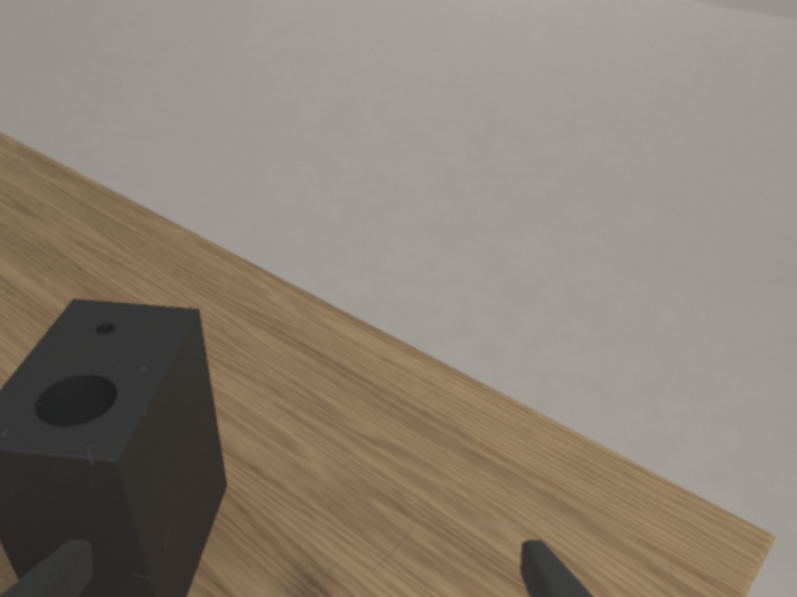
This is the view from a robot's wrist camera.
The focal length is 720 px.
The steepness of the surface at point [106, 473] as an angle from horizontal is 90°.
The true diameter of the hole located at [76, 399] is 20 mm.
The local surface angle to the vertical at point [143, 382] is 90°.
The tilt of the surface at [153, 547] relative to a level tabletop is 90°.
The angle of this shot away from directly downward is 56°.
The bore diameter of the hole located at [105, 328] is 5 mm.
